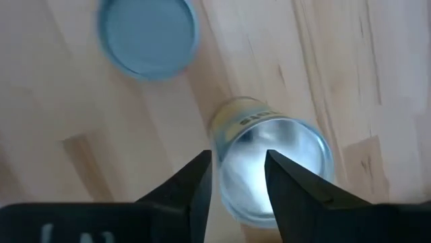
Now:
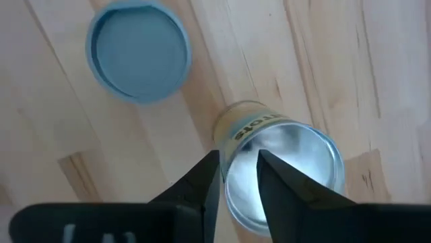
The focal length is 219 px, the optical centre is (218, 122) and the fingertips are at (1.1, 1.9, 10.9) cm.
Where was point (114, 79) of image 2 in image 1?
[120, 54]
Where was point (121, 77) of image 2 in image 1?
[128, 51]
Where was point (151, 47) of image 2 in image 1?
[160, 24]
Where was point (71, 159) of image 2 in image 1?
[75, 141]
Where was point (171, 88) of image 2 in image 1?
[176, 68]
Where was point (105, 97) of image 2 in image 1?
[111, 74]
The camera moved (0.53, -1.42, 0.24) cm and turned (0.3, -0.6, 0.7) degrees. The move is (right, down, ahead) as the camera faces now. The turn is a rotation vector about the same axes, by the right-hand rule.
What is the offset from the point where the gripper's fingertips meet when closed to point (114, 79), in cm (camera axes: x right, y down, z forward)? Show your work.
In image 1: (120, 54)
Lens distortion: small
With the camera's turn undone = (120, 54) rotated by (-0.3, 0.6, -0.7) degrees = (122, 57)
Shift in y = 57 - 79 = -22 px
Pixels from centre = 57 - 122 = -65 px
Depth = (focal length * move down - pixels from centre * move ahead) / shift = (219 * (-1.42) - (-65) * 0.24) / (-22) = (-310.98 - (-15.6)) / (-22) = -295.38 / (-22) = 13.4 cm
Right of the camera = (x - centre x) * depth / focal length = (114 - 218) * 13.4 / 219 = -6.4 cm
Down from the camera = (y - centre y) * depth / focal length = (79 - 122) * 13.4 / 219 = -2.6 cm
From the fingertips = (right, down, depth) - fingertips = (-6.4, -2.6, 13.4) - (1.1, 1.9, 10.9) = (-7.5, -4.5, 2.5) cm
Would closing now pinch that exact spot? no
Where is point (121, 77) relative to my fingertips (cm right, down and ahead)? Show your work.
In image 1: (128, 51)
Lens distortion: small
With the camera's turn undone = (128, 51) rotated by (-0.3, 0.6, -0.7) degrees = (130, 54)
Shift in y = 54 - 77 = -23 px
Pixels from centre = 54 - 122 = -68 px
Depth = (focal length * move down - pixels from centre * move ahead) / shift = (219 * (-1.42) - (-68) * 0.24) / (-23) = (-310.98 - (-16.32)) / (-23) = -294.66 / (-23) = 12.8 cm
Right of the camera = (x - centre x) * depth / focal length = (121 - 218) * 12.8 / 219 = -5.7 cm
Down from the camera = (y - centre y) * depth / focal length = (77 - 122) * 12.8 / 219 = -2.6 cm
From the fingertips = (right, down, depth) - fingertips = (-5.7, -2.6, 12.8) - (1.1, 1.9, 10.9) = (-6.8, -4.5, 1.9) cm
Would closing now pinch that exact spot? no
